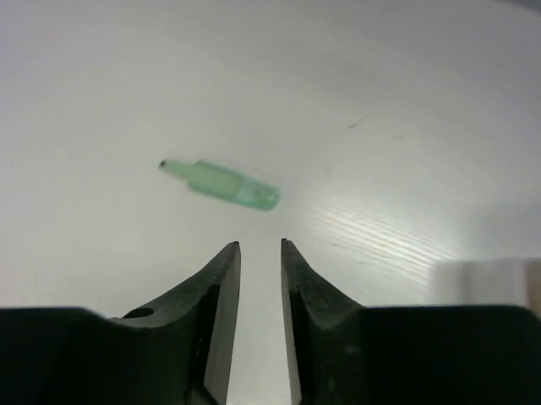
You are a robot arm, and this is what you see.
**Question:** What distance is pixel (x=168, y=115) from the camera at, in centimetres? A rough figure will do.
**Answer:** about 33 centimetres

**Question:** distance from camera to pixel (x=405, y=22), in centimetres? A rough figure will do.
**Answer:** about 34 centimetres

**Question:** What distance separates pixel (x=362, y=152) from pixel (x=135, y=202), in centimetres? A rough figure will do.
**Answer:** about 22 centimetres

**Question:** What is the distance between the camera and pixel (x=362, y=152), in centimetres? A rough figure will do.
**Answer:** about 31 centimetres

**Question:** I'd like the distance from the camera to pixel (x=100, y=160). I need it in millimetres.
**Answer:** about 324 millimetres

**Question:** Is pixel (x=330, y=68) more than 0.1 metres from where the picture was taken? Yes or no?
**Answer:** yes

